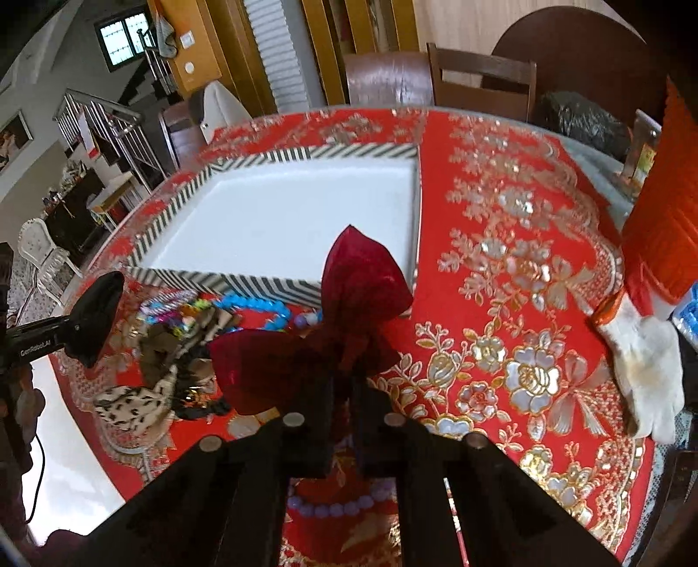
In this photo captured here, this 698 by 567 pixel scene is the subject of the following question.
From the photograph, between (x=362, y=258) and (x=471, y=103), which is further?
(x=471, y=103)

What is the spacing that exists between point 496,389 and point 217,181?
18.18 inches

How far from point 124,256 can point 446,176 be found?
0.509m

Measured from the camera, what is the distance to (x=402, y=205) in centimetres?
26.5

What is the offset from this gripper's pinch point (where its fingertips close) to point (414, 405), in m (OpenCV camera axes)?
(0.048, 0.032, 0.026)

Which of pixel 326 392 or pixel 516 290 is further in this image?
pixel 516 290

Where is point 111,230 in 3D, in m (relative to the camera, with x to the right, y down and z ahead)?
(-2.430, -0.736, 2.039)

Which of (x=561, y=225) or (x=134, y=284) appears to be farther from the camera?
(x=134, y=284)

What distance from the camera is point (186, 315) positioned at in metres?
0.210

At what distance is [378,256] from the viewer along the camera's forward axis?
0.119 m

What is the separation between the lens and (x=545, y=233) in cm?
21.4

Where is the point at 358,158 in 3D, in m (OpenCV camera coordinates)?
(0.028, -0.184, 0.315)

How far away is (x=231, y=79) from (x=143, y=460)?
136.7cm

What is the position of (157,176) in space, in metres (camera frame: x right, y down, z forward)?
(-1.647, -1.120, 1.857)

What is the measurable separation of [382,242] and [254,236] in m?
0.139

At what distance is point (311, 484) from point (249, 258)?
0.694 feet

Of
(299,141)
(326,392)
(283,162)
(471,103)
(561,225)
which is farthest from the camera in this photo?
(471,103)

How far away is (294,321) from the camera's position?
20.2cm

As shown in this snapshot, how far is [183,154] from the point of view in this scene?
3.241 ft

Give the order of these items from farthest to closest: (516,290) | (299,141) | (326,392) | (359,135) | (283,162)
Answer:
(299,141)
(359,135)
(283,162)
(516,290)
(326,392)

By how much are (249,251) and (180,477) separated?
0.798 feet

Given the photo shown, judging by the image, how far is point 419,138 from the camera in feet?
1.213

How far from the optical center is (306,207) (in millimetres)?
290

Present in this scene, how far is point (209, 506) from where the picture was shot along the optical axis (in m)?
0.043

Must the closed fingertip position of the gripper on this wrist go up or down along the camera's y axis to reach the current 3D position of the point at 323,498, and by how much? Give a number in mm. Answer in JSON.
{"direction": "down", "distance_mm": 85}

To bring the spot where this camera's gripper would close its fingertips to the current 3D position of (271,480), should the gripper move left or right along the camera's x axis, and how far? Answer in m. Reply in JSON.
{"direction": "left", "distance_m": 0.017}

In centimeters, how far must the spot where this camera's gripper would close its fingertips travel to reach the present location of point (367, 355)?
1.9
